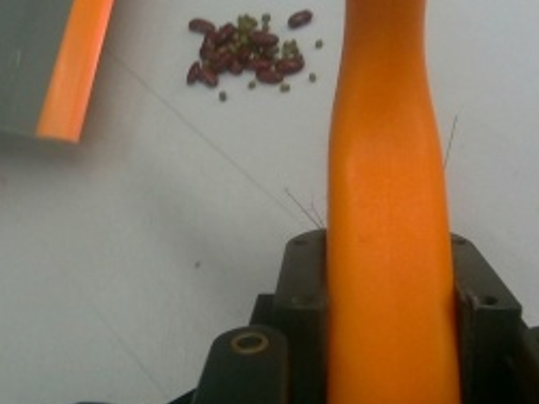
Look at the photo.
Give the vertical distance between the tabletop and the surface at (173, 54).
0.0 inches.
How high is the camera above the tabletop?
7.7 inches.
